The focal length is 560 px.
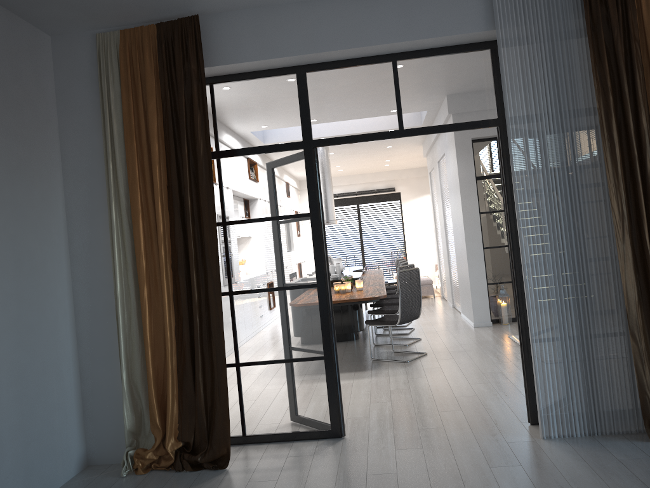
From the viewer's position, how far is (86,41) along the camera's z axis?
13.2 feet

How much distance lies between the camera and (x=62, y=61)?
4.05 metres

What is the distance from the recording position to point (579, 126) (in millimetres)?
3676

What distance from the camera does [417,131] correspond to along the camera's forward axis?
13.1 feet

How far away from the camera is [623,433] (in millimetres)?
3589

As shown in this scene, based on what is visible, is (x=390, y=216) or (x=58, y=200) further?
(x=390, y=216)

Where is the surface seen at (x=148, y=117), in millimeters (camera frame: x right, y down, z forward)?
(-1236, -783, 3936)

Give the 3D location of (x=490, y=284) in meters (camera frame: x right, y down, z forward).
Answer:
(2.42, 0.80, 8.21)

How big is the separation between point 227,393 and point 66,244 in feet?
5.17

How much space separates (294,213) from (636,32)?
254 cm

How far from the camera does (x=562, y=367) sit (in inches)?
143

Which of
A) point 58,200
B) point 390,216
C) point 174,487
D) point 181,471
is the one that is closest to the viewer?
point 174,487

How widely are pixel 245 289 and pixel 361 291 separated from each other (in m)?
2.78

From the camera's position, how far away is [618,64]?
3.55 meters

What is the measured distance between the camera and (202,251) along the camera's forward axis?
3.81 metres

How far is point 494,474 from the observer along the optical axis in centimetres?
318

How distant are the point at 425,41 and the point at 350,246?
43.4 ft

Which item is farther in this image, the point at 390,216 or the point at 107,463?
the point at 390,216

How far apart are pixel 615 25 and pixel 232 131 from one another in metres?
2.65

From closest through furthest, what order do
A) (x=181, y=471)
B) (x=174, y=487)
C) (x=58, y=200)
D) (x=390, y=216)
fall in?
(x=174, y=487)
(x=181, y=471)
(x=58, y=200)
(x=390, y=216)

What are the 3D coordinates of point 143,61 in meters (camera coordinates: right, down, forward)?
(-1.27, -1.18, 3.95)

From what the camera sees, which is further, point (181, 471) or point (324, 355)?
point (324, 355)

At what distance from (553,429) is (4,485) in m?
3.30
